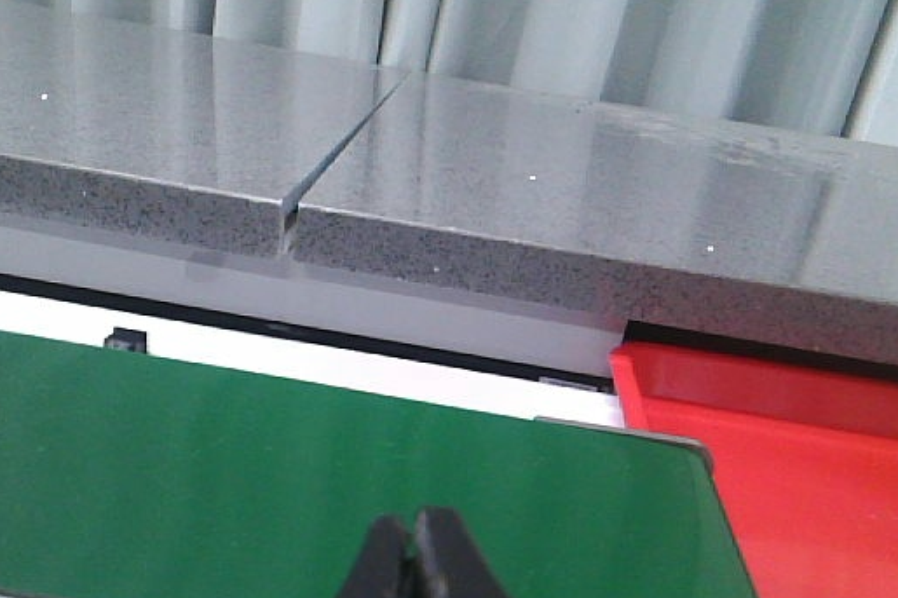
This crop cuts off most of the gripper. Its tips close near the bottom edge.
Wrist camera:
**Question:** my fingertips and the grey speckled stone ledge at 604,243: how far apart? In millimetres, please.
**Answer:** 433 mm

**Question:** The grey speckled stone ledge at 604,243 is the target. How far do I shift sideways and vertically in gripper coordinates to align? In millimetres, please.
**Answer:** right by 120 mm / down by 53 mm

